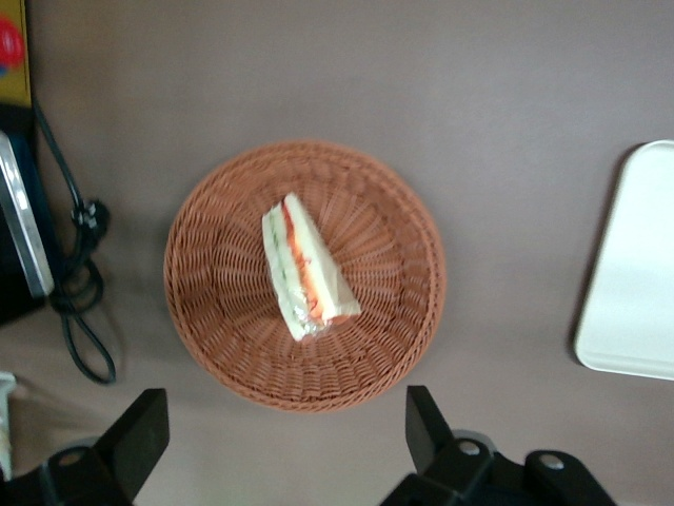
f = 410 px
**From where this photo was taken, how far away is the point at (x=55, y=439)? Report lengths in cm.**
54.3 cm

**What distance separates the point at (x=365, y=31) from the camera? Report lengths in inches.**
16.5 in

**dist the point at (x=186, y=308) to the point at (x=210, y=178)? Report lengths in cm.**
14.5 cm

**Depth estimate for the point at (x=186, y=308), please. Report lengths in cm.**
44.6 cm

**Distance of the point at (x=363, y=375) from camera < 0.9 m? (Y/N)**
Y

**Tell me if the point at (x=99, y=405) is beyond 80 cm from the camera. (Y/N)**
N

